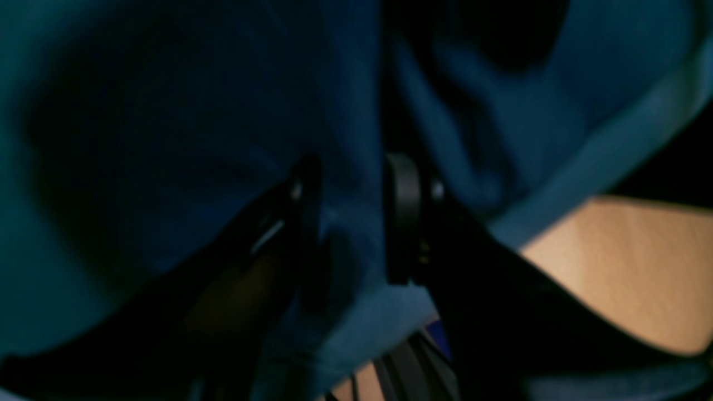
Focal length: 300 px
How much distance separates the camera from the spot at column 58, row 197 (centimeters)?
12.2 centimeters
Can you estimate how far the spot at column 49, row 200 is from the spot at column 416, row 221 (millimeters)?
148 millimeters
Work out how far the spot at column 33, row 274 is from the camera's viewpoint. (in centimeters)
12.6 centimeters
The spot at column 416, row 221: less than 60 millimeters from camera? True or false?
false
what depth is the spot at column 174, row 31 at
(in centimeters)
11.8 centimeters
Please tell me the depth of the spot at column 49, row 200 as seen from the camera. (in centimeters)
12.2 centimeters
